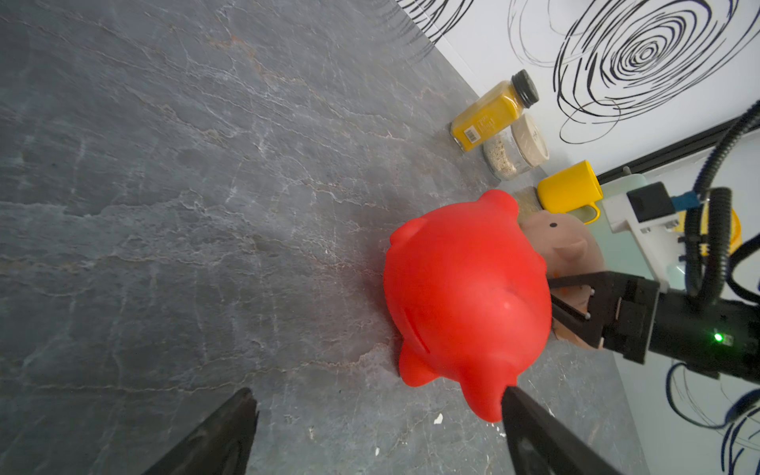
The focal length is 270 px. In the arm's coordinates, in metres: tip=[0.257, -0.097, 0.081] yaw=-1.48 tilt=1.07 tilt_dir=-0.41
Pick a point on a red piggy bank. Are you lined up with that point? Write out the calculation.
Red piggy bank: at (465, 285)
Where the gripper would land if it went straight down: (286, 380)
Offset right in the image ≈ 0.058 m
Offset up in the image ≈ 0.044 m
Image right, in the arm's axes = (cos(yaw), sin(yaw)) = (cos(-1.48), sin(-1.48)) = (0.091, -0.996)
Image up, in the arm's axes = (-sin(yaw), cos(yaw)) = (0.996, 0.091)
Move = offset right × image right + offset up × image up = 0.058 × (0.091, -0.996) + 0.044 × (0.996, 0.091) = (0.049, -0.054) m
New position = tip + move = (0.257, -0.097) + (0.049, -0.054) = (0.306, -0.151) m
Distance to move = √(0.049² + (-0.054)²) = 0.073 m
Lined up (within 0.02 m)? 0.073 ≥ 0.02, so no
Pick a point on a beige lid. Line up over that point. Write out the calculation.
Beige lid: at (526, 134)
Where the gripper would land if it went straight down: (286, 380)
Offset right in the image ≈ 0.298 m
Offset up in the image ≈ 0.299 m
Image right, in the arm's axes = (cos(yaw), sin(yaw)) = (cos(-1.48), sin(-1.48)) = (0.091, -0.996)
Image up, in the arm's axes = (-sin(yaw), cos(yaw)) = (0.996, 0.091)
Move = offset right × image right + offset up × image up = 0.298 × (0.091, -0.996) + 0.299 × (0.996, 0.091) = (0.325, -0.270) m
New position = tip + move = (0.257, -0.097) + (0.325, -0.270) = (0.582, -0.367) m
Distance to move = √(0.325² + (-0.270)²) = 0.423 m
Lined up before moving (within 0.02 m)? 0.423 ≥ 0.02, so no
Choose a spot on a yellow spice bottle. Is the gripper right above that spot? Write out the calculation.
Yellow spice bottle: at (494, 111)
Where the gripper would land if it went straight down: (286, 380)
Offset right in the image ≈ 0.213 m
Offset up in the image ≈ 0.287 m
Image right, in the arm's axes = (cos(yaw), sin(yaw)) = (cos(-1.48), sin(-1.48)) = (0.091, -0.996)
Image up, in the arm's axes = (-sin(yaw), cos(yaw)) = (0.996, 0.091)
Move = offset right × image right + offset up × image up = 0.213 × (0.091, -0.996) + 0.287 × (0.996, 0.091) = (0.305, -0.186) m
New position = tip + move = (0.257, -0.097) + (0.305, -0.186) = (0.562, -0.283) m
Distance to move = √(0.305² + (-0.186)²) = 0.357 m
Lined up (within 0.02 m)? 0.357 ≥ 0.02, so no
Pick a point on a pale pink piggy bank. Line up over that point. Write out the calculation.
Pale pink piggy bank: at (560, 238)
Where the gripper would land if it went straight down: (286, 380)
Offset right in the image ≈ 0.300 m
Offset up in the image ≈ 0.139 m
Image right, in the arm's axes = (cos(yaw), sin(yaw)) = (cos(-1.48), sin(-1.48)) = (0.091, -0.996)
Image up, in the arm's axes = (-sin(yaw), cos(yaw)) = (0.996, 0.091)
Move = offset right × image right + offset up × image up = 0.300 × (0.091, -0.996) + 0.139 × (0.996, 0.091) = (0.166, -0.286) m
New position = tip + move = (0.257, -0.097) + (0.166, -0.286) = (0.423, -0.383) m
Distance to move = √(0.166² + (-0.286)²) = 0.331 m
Lined up before moving (within 0.02 m)? 0.331 ≥ 0.02, so no
